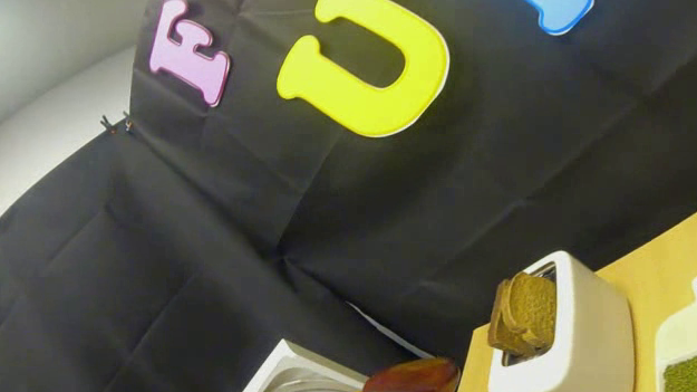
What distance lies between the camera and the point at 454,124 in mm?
639

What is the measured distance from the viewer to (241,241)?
963 millimetres

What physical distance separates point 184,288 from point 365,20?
98.7 cm

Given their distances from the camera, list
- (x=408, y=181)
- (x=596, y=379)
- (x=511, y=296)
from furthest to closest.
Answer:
(x=408, y=181)
(x=511, y=296)
(x=596, y=379)

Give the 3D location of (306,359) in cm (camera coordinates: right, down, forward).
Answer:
(-5.6, 22.1, 39.6)

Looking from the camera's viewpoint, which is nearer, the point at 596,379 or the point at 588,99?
the point at 596,379

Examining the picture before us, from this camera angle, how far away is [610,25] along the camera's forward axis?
0.391 meters

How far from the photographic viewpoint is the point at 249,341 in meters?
1.015

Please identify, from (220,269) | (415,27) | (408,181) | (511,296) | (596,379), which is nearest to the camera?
(596,379)

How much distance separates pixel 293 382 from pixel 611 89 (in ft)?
2.258

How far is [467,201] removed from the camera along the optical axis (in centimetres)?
70.0

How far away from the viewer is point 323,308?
96.8 centimetres

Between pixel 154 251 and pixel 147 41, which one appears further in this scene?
pixel 154 251

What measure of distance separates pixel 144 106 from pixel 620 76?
1162mm

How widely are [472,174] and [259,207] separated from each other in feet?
1.804

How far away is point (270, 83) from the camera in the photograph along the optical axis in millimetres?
754

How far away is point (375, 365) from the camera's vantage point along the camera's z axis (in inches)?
37.02

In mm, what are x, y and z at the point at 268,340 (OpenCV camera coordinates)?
(-264, 503, 1037)

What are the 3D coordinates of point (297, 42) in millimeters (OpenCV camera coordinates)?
(-113, -361, 685)

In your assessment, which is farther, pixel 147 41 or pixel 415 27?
pixel 147 41

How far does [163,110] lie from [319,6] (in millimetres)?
559

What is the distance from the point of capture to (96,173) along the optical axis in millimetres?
1047

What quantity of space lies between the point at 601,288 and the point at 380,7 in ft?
2.076
